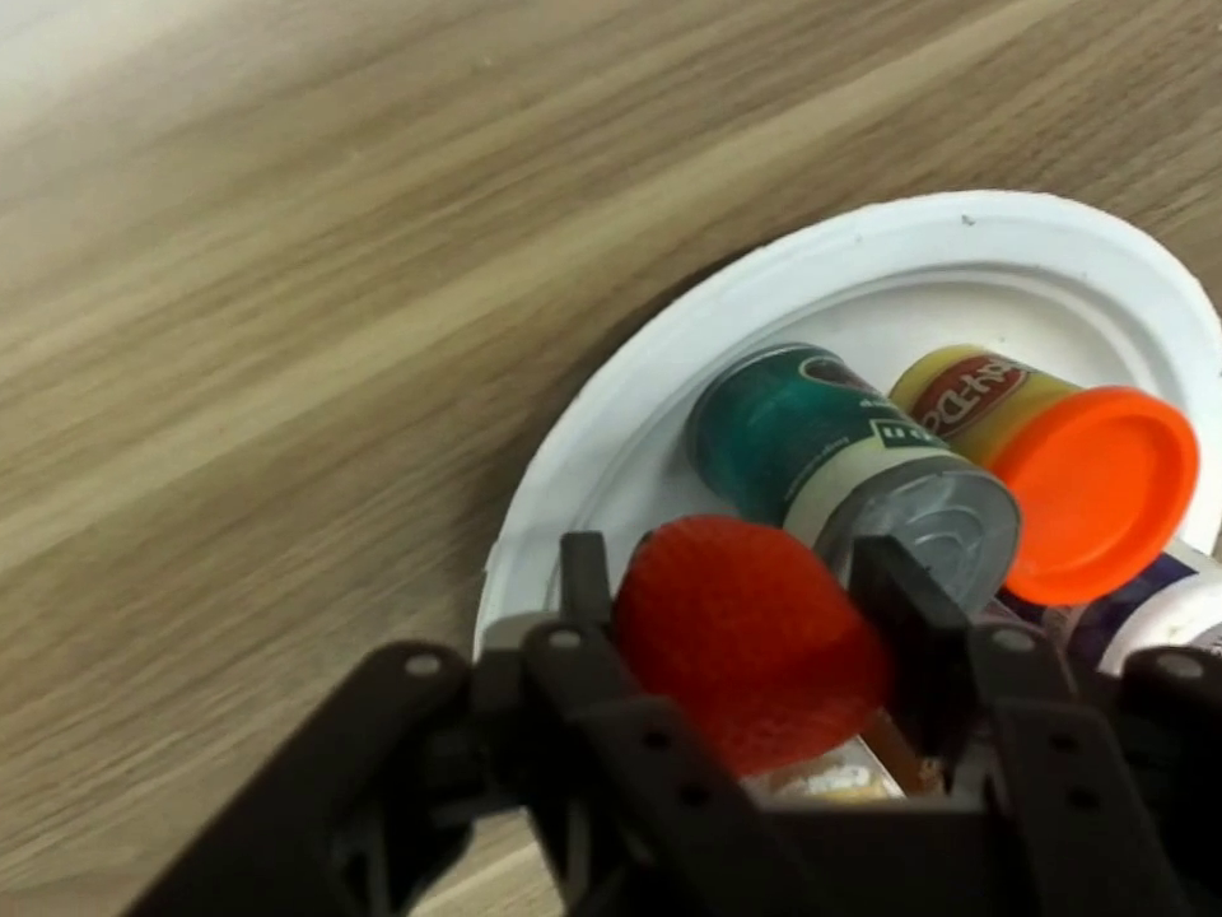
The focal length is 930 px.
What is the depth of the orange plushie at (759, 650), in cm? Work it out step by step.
True span ≈ 4.4 cm
Opposite edges: (644, 539), (849, 737)
Apparent span = √((849 - 644)² + (737 - 539)²) = 285 px
Distance from the camera = focal length × true span / apparent span = 930 × 4.4 / 285 = 14.4 cm
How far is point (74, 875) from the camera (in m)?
0.243
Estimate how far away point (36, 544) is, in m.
0.205
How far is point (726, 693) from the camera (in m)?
0.138
